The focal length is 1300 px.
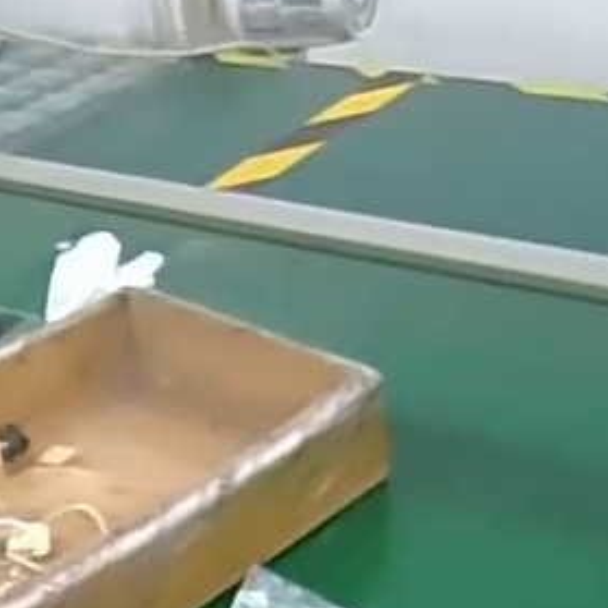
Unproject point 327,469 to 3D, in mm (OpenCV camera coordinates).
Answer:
(11, 75, 586)

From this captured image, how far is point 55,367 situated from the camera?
68.2cm

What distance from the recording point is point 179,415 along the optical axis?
0.71m

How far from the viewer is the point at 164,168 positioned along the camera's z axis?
135.3 cm

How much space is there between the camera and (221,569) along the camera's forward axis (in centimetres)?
54.7

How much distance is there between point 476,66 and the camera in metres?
2.03

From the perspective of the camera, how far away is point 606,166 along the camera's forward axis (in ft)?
3.80

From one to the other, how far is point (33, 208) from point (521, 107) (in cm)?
43.9

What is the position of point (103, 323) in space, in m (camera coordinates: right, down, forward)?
(-0.110, 0.011, 0.704)

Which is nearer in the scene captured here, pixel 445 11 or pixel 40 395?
pixel 40 395

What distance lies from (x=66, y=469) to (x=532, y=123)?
0.67 meters

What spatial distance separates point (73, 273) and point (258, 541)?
35.1cm

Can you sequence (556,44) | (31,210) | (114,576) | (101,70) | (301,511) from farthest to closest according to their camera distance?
1. (556,44)
2. (101,70)
3. (31,210)
4. (301,511)
5. (114,576)

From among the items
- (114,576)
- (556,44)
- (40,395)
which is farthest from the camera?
(556,44)

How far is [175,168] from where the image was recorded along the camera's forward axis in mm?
1357

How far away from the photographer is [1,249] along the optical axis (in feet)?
3.58

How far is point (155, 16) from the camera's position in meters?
1.44

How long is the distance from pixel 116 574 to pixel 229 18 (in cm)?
105.5

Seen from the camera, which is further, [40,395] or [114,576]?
[40,395]

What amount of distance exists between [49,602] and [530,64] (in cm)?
163.3

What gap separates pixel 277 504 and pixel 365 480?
0.211 feet

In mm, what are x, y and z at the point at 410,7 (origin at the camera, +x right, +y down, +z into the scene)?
(164, -456, 2035)

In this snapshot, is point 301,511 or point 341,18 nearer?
point 301,511
